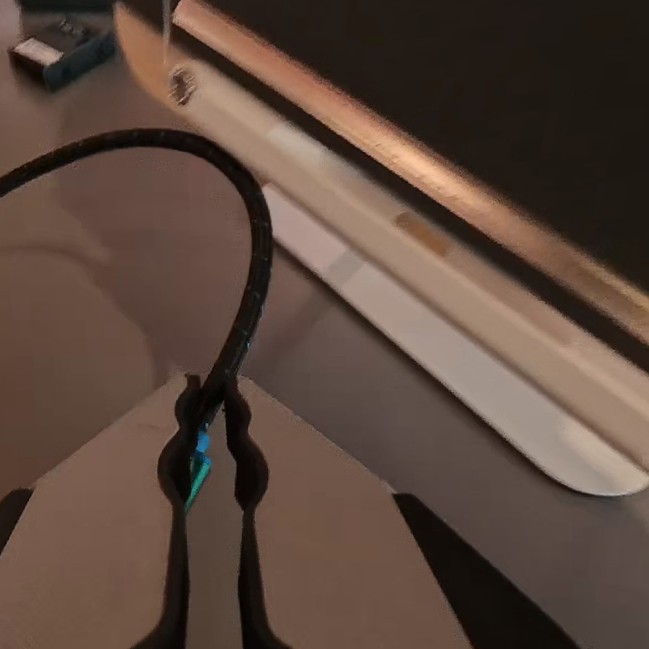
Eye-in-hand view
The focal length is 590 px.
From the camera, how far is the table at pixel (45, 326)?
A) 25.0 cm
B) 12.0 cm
A)
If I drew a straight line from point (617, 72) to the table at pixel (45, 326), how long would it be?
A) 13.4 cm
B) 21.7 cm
B)
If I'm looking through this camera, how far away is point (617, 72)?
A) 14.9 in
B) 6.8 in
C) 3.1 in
B)
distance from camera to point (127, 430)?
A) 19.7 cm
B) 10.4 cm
B)
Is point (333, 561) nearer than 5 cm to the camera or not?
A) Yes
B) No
B)
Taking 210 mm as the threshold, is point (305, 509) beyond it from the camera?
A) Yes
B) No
B)
